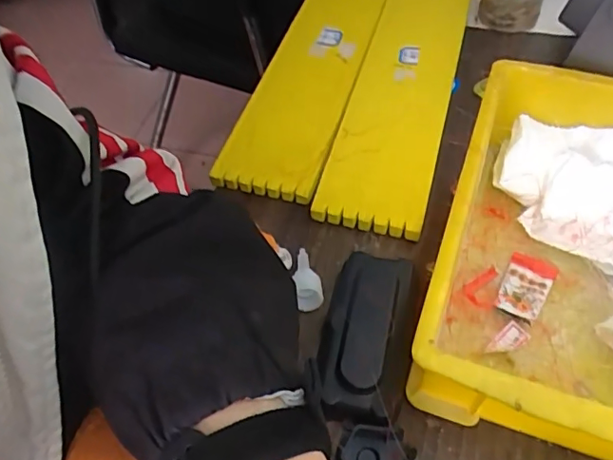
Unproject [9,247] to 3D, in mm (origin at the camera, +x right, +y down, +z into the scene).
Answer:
(-124, 7, 220)

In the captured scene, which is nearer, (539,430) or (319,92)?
(539,430)

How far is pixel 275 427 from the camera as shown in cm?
21.0

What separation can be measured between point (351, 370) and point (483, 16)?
0.404m

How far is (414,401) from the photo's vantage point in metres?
0.304

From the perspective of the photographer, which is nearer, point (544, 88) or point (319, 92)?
point (544, 88)

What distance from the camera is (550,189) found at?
1.197 ft

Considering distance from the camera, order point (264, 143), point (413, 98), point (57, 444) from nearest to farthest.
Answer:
point (57, 444)
point (413, 98)
point (264, 143)

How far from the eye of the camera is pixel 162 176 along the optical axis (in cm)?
32.2

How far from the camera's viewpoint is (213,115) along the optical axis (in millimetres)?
964

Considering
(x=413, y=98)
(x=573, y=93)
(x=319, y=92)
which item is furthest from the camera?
(x=319, y=92)

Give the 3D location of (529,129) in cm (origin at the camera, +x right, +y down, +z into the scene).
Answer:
(16.2, -7.3, 38.4)

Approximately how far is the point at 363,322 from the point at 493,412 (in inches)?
3.47

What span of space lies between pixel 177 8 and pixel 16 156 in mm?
706

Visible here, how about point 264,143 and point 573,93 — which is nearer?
point 573,93

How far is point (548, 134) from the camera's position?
1.278 ft

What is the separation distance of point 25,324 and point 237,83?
0.715m

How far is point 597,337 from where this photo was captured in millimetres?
316

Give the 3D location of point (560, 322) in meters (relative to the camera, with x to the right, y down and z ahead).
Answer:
(0.157, 0.057, 0.326)

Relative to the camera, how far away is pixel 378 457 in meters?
0.293

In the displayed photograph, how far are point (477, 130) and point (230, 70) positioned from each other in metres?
0.618

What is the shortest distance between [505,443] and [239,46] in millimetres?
671

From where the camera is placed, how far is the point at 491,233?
372 millimetres
